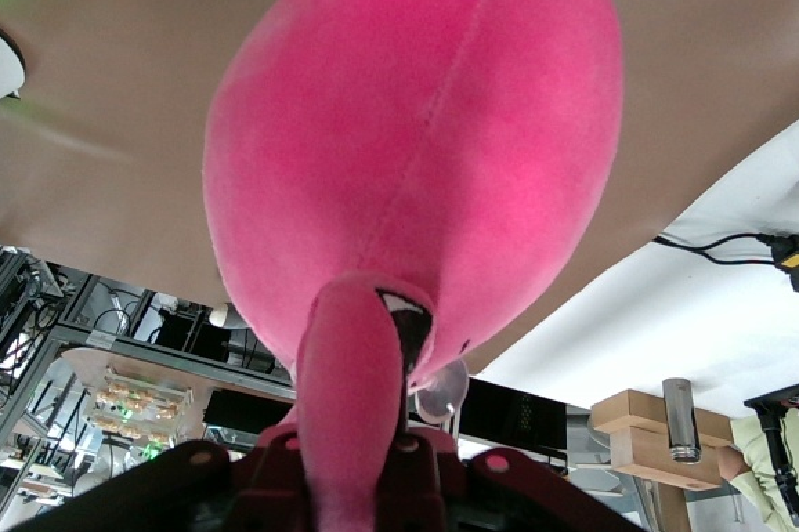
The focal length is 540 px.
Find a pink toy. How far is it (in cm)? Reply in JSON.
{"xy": [415, 119], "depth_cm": 14.6}
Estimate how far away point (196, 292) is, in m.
1.29
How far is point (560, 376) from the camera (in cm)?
150.1
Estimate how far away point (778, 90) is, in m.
0.57
